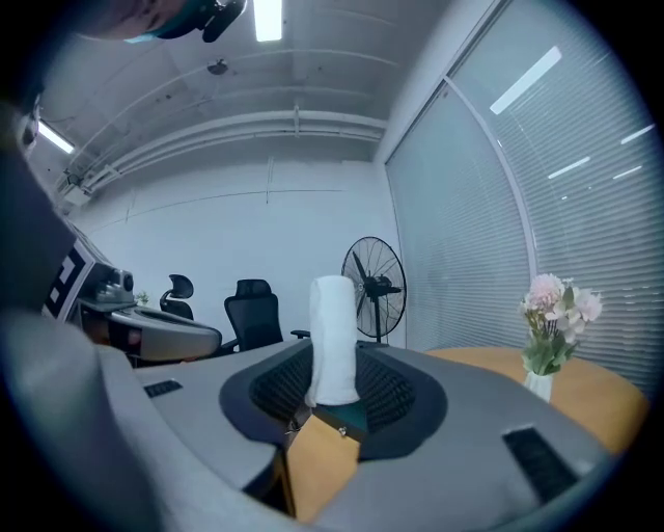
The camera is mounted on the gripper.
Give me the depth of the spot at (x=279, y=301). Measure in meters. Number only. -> 1.6
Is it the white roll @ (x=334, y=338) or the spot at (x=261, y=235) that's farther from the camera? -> spot at (x=261, y=235)
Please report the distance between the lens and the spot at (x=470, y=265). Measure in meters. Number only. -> 0.8
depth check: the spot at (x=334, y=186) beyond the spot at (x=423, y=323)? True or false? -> True.
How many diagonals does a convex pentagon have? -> A convex pentagon has five diagonals.
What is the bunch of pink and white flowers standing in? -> The flowers are standing in a white vase.
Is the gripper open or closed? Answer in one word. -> Closed
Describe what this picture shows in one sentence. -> A wide-angle view of an office-like room shows a white rolled item held upright in front of the camera, with black chairs, a large black fan, a vase of flowers on a wooden table and windows with blinds.
